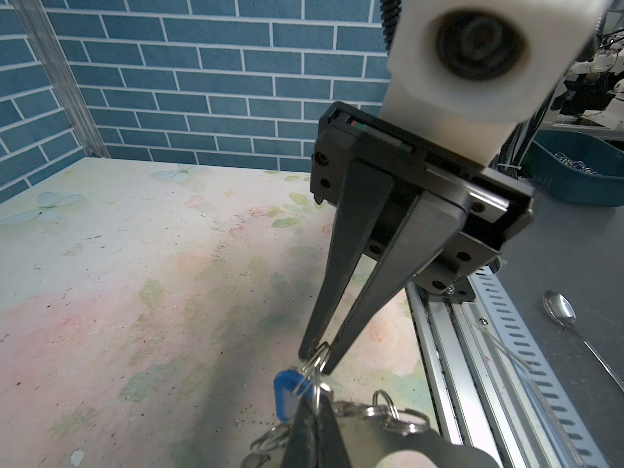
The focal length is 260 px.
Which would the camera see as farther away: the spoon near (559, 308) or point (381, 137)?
Between the spoon near (559, 308) and point (381, 137), the more distant from the lens is the spoon near (559, 308).
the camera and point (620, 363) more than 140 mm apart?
yes
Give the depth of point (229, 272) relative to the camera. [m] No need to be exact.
From the viewpoint of this photo, point (229, 272) is 0.37 m away.
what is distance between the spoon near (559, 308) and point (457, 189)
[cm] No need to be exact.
The straight-line distance between the spoon near (559, 308) and point (457, 189) is 34 cm.
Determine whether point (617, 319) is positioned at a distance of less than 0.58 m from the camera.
yes
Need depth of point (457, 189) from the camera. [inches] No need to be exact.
The depth of point (457, 189) is 4 in.
